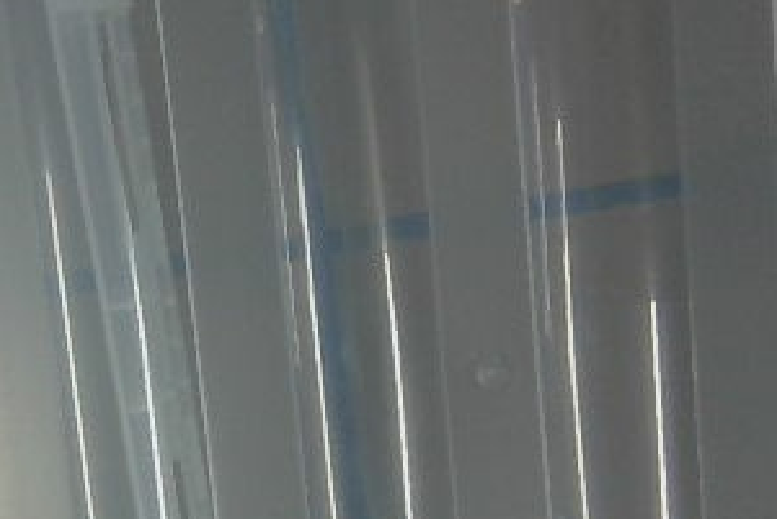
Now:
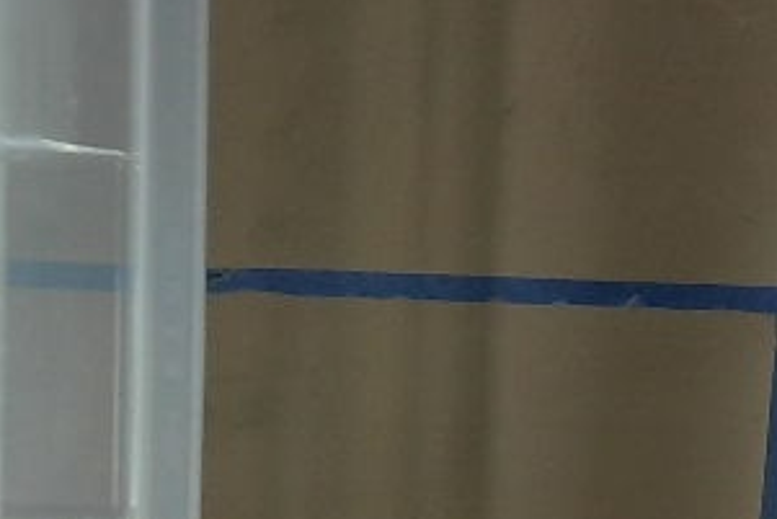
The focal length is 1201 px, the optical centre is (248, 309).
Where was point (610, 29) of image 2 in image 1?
out of view
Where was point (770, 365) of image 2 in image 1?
out of view
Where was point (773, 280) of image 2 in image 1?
out of view
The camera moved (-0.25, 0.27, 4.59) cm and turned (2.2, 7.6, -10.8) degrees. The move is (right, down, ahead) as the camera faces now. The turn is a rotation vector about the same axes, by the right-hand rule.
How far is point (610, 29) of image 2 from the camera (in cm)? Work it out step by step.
Same point in image 1: out of view, so can't triangulate
Depth ≈ 44.3 cm
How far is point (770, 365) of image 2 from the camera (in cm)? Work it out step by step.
Same point in image 1: out of view, so can't triangulate
Depth ≈ 46.1 cm
